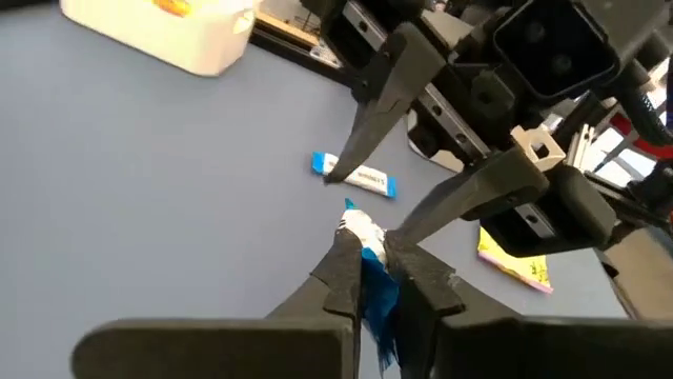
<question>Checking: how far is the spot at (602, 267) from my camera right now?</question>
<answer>About 42.5 centimeters.</answer>
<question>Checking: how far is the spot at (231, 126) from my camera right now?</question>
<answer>About 34.4 centimeters.</answer>
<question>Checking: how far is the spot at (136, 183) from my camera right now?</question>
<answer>About 24.6 centimeters.</answer>
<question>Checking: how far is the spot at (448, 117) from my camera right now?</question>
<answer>About 18.0 centimeters.</answer>
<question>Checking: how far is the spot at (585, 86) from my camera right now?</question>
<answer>About 14.7 centimeters.</answer>
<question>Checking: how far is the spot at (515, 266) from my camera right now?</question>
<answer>About 33.6 centimeters.</answer>
